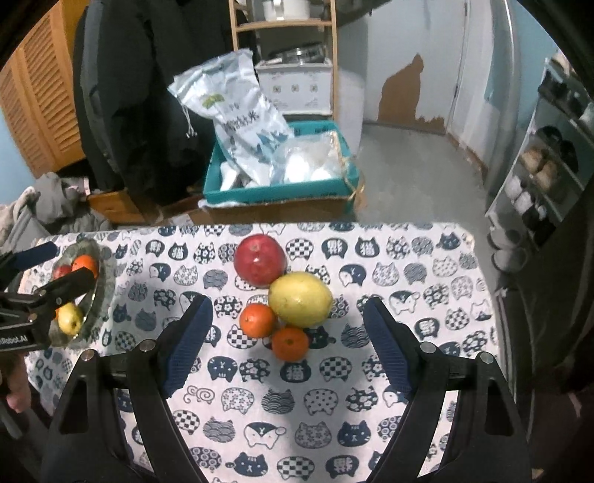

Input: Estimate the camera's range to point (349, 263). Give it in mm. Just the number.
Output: 332
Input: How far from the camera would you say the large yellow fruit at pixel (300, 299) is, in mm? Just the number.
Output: 257
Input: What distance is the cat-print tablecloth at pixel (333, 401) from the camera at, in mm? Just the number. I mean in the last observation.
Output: 227
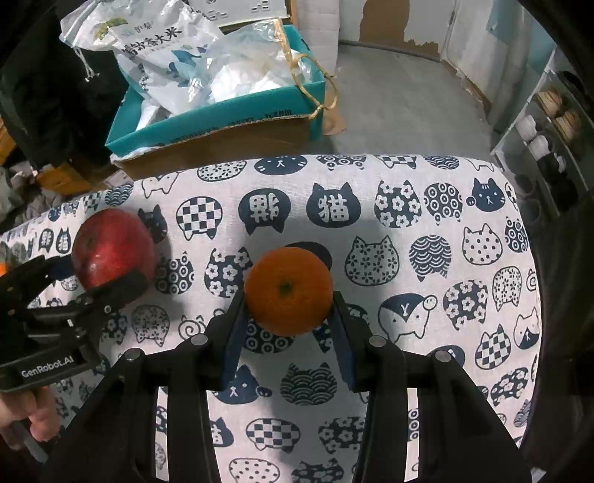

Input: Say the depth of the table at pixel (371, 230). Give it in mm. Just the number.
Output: 160
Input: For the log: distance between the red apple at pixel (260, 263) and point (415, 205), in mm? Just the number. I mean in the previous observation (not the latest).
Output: 897
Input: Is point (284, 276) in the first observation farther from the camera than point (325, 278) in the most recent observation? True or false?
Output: True.
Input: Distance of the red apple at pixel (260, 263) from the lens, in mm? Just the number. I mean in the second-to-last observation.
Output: 286
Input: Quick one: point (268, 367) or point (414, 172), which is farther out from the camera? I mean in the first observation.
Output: point (414, 172)
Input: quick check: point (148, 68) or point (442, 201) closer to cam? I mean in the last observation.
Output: point (442, 201)
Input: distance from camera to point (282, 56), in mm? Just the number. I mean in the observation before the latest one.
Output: 583
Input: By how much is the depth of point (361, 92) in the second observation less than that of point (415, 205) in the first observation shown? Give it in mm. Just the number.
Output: 134
